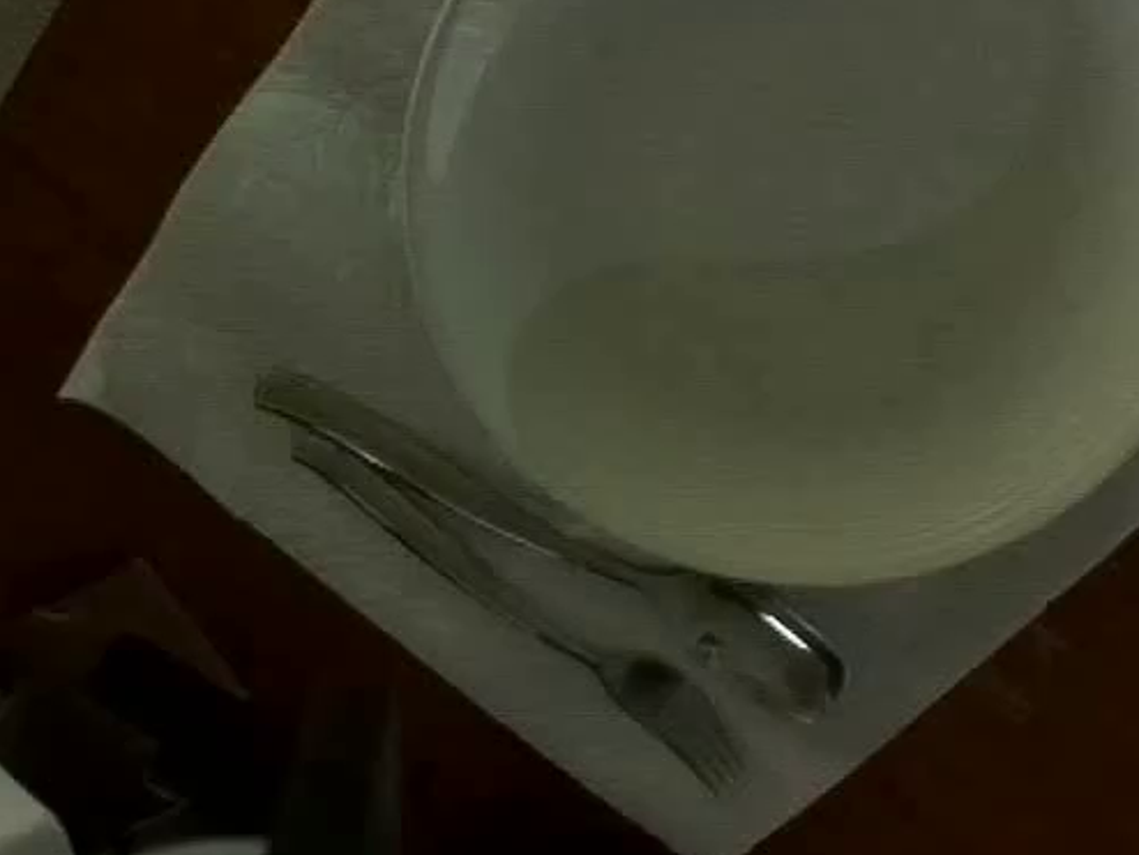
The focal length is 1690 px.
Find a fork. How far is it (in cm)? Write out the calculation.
Pixel: (660, 699)
Edges: (331, 441), (740, 767)
Apparent size = sqrt((740 - 331)^2 + (767 - 441)^2) = 523 px
Physical size: about 17.3 cm
Distance from the camera = focal length * physical size / apparent size = 1690 * 17.3 / 523 = 55.9 cm
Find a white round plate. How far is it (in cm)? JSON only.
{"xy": [824, 162], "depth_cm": 46.3}
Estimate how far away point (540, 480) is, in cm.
49.7
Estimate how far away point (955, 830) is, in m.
0.566
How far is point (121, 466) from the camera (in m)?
0.566
